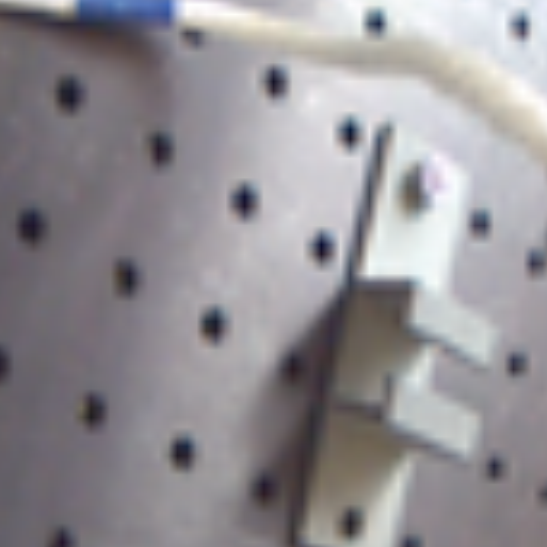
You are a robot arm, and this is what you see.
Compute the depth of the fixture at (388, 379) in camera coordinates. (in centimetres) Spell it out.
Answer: twenty-four centimetres
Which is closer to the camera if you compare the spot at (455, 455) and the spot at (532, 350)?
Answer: the spot at (455, 455)
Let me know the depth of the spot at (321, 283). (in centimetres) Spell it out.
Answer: twenty-six centimetres
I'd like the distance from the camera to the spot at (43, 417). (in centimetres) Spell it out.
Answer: twenty-two centimetres
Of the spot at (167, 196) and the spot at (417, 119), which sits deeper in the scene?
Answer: the spot at (417, 119)
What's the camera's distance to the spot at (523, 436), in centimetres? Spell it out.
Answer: thirty centimetres
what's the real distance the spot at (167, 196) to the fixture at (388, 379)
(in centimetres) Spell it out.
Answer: six centimetres
